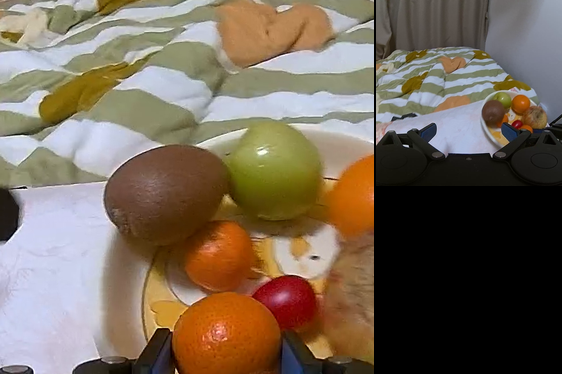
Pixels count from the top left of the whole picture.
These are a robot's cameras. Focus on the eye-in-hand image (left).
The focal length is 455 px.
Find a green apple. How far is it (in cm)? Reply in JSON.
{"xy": [273, 169], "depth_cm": 22.8}
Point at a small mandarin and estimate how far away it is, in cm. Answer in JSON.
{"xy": [220, 255], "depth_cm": 21.6}
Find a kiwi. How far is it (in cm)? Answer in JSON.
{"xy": [165, 194], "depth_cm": 20.3}
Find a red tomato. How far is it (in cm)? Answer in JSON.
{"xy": [287, 302], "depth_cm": 19.8}
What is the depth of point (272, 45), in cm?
73.6
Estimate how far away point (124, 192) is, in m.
0.208
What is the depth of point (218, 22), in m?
0.726
